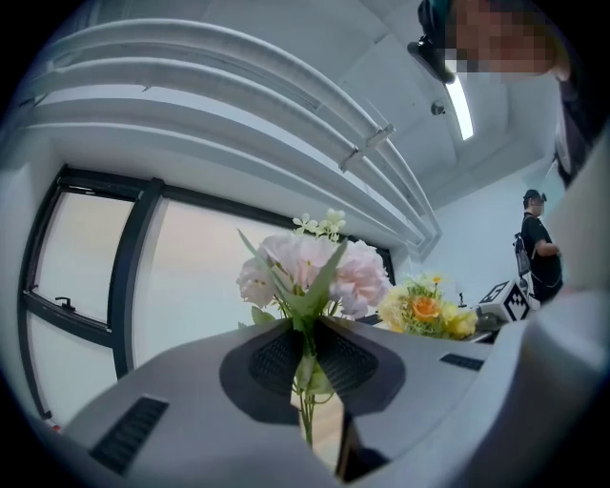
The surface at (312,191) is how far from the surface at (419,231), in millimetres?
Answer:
Around 2023 millimetres, point to point.
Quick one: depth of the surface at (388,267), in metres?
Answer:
The surface at (388,267) sits about 1.840 metres away.
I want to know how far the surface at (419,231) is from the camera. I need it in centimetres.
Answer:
191.5 centimetres or so.
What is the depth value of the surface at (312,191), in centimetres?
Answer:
The surface at (312,191) sits about 92.8 centimetres away.
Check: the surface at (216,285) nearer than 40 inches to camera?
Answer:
yep
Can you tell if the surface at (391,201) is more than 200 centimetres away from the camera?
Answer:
nope
